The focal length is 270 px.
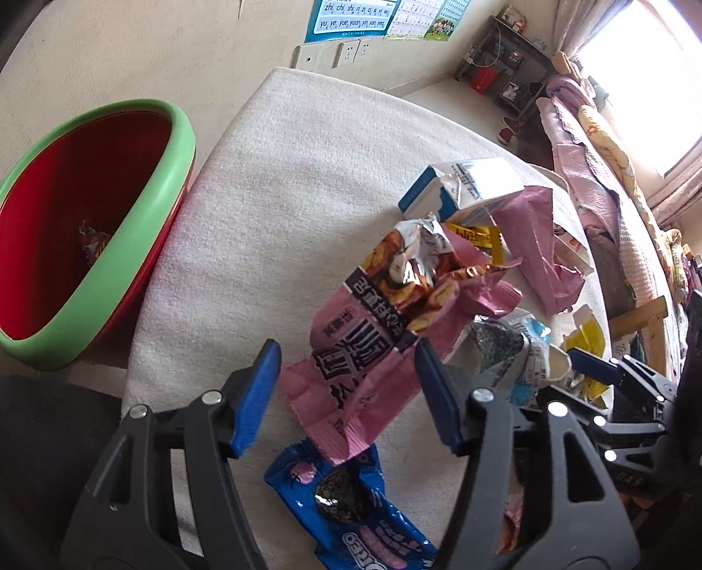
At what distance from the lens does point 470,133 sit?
316 mm

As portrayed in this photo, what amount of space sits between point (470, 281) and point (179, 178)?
6.47 inches

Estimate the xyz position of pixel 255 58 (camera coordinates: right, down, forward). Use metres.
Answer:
(-0.186, -0.430, 0.378)

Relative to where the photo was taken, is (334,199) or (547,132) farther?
(547,132)

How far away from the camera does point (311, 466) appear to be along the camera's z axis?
11.2 centimetres

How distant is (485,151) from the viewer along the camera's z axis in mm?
308

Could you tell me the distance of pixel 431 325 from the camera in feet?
0.362

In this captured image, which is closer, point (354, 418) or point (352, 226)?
point (354, 418)

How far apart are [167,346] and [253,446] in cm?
7.2

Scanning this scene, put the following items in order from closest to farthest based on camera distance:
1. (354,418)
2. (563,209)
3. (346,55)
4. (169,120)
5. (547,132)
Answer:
(354,418)
(169,120)
(563,209)
(346,55)
(547,132)

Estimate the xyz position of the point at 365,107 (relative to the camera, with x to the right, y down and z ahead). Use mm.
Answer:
(18, -190, 262)

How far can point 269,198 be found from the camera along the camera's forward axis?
178 millimetres

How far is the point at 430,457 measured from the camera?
13.8cm

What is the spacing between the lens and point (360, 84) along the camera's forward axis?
802 millimetres

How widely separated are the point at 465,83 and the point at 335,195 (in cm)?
244.3

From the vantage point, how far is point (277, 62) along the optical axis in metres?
0.437

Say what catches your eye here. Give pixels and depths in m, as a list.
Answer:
- white table (285, 176): 0.189 m
- blue Oreo wrapper (351, 504): 0.109 m
- milk carton (465, 184): 0.166 m
- pink snack wrapper (373, 342): 0.114 m

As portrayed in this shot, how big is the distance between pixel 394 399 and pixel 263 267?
0.105 m
